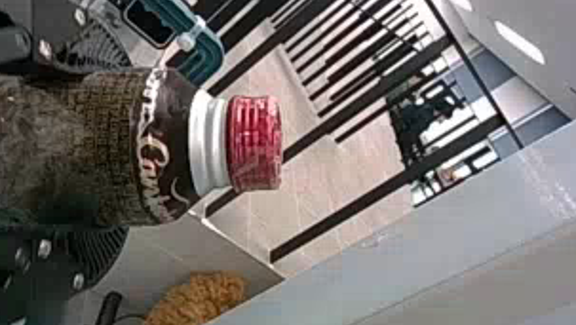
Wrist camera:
Judge whether the spot at (196, 299) lies more than 200cm away from the camera. Answer: no
depth check: the spot at (232, 248) beyond the spot at (162, 206)? Answer: yes
the depth at the spot at (571, 274)? Answer: about 16.5cm
From where this photo was taken, how far away is the spot at (59, 143)? Answer: about 12.2cm
how far between the spot at (162, 206) and the spot at (571, 274) Answer: about 15.5cm
Is it more than 26cm from the camera to the spot at (135, 164)? Answer: no
Let me know whether the spot at (400, 289) is farther from the camera than 10cm. Answer: yes
